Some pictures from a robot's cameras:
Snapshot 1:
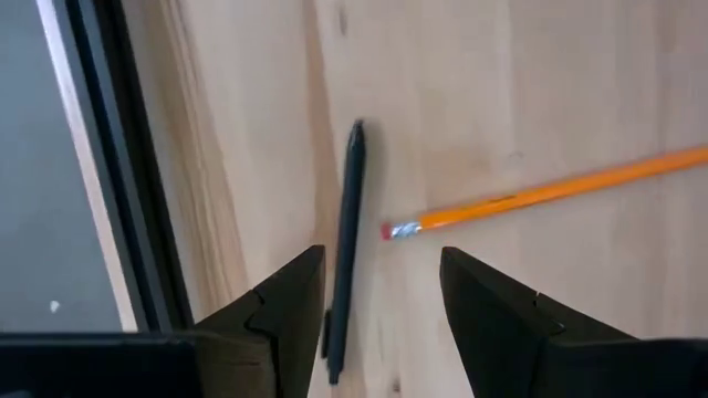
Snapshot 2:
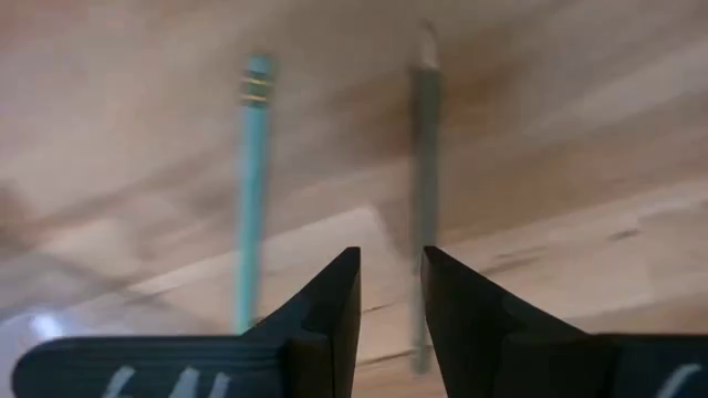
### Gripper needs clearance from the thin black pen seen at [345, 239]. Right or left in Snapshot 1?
right

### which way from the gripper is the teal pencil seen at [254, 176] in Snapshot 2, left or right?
left

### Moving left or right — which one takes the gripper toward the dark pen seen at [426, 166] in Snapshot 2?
right

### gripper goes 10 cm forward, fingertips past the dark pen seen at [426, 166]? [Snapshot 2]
yes

